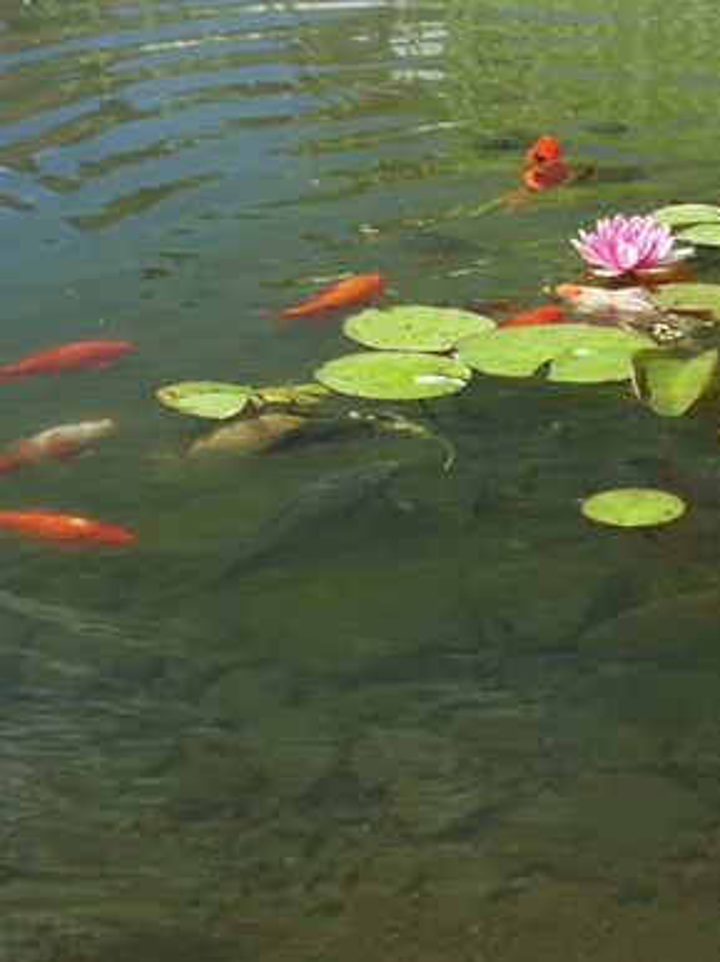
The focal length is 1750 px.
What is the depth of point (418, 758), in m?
2.260
